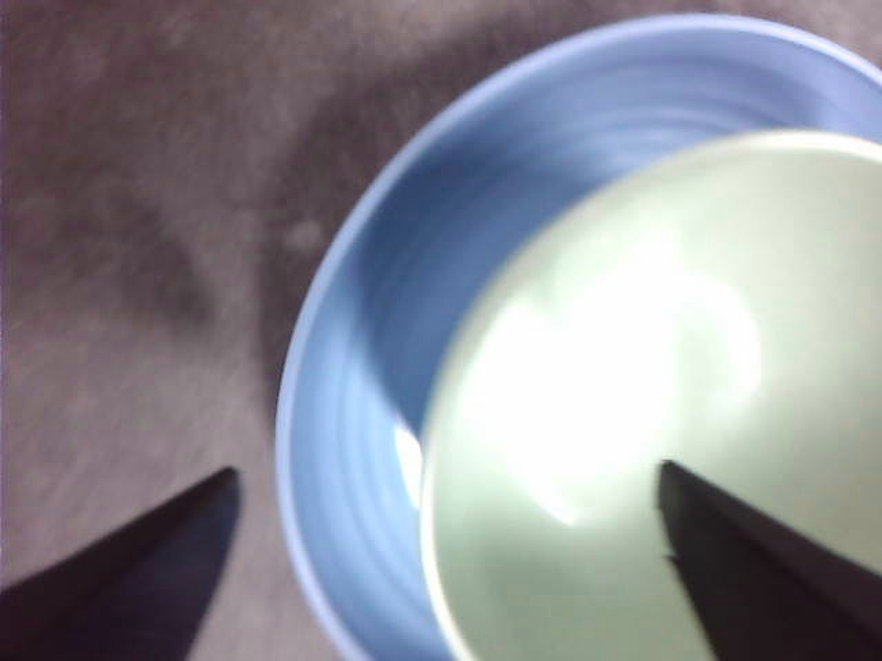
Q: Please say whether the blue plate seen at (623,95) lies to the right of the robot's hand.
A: Yep
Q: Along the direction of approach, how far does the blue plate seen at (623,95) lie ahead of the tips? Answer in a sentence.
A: Only counting the approach direction, the blue plate seen at (623,95) is forward of the fingertip plane by 53 millimeters.
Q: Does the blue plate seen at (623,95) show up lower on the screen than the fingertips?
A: Nope.
